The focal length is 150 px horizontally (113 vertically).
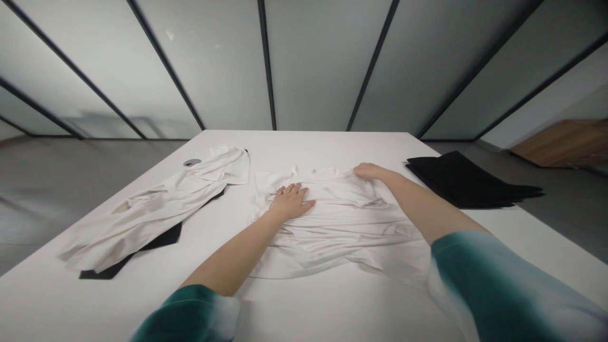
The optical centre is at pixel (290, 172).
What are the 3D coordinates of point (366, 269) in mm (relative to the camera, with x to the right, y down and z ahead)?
(153, 260, 298)

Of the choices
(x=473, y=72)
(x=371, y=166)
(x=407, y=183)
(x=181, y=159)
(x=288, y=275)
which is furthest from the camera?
(x=473, y=72)

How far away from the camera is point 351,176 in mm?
524

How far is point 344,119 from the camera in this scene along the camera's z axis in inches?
73.35

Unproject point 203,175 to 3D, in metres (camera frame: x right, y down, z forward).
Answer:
(-0.297, 0.018, 0.502)

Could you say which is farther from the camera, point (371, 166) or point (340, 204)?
point (371, 166)

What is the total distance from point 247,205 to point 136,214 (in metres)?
0.264

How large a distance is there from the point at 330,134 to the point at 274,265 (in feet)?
2.644

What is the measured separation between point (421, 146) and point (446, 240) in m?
0.699

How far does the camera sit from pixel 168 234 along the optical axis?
0.361 m

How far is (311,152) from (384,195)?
0.368 meters

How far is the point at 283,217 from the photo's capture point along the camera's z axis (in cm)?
35.7

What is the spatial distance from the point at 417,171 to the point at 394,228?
1.147 feet

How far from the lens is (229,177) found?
50.8cm

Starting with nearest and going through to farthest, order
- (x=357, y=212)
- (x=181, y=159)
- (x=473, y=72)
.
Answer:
1. (x=357, y=212)
2. (x=181, y=159)
3. (x=473, y=72)

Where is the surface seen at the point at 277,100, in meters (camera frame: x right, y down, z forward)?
(-0.152, -1.104, 1.718)

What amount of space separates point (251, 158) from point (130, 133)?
124.19 inches

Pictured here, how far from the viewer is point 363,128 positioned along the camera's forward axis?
1.982 metres

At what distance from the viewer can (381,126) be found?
190.7 cm

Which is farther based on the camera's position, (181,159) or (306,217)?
(181,159)

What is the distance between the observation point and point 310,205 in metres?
0.412

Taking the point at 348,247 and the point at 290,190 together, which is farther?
the point at 290,190

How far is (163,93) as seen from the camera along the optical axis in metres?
1.739
